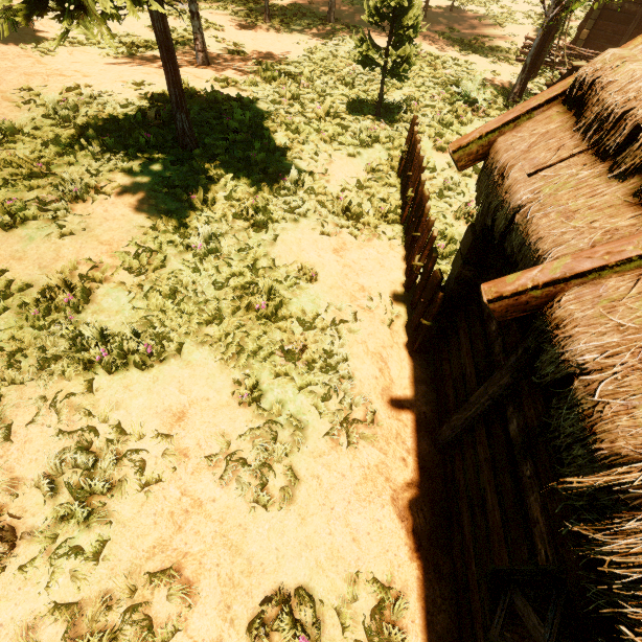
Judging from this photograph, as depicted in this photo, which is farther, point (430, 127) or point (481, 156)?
point (430, 127)

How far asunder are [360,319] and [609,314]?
13.4ft

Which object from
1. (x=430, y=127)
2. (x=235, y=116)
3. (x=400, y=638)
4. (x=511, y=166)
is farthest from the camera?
(x=430, y=127)

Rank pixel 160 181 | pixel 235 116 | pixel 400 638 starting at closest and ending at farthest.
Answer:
pixel 400 638 < pixel 160 181 < pixel 235 116

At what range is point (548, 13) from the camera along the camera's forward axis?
9994 mm

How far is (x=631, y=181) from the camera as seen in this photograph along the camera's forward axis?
2208mm

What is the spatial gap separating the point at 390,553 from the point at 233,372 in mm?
3029

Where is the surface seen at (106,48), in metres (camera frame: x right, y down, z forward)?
(-7.54, -9.58, 11.95)

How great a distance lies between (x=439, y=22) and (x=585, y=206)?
25999mm

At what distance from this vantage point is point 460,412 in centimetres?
414

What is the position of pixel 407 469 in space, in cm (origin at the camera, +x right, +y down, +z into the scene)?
(120, 207, 461)

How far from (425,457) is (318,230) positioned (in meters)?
4.71

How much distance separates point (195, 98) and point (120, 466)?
8789mm

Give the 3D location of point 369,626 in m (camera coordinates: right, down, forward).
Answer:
(0.51, 3.16, 3.43)

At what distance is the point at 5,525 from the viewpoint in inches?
138

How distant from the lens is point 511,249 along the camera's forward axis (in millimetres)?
2784

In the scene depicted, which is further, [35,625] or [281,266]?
[281,266]

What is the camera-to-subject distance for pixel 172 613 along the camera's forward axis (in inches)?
130

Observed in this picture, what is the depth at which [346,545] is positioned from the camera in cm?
388

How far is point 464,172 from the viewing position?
864 centimetres

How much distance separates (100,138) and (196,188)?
2.23m

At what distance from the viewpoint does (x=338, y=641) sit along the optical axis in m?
3.38
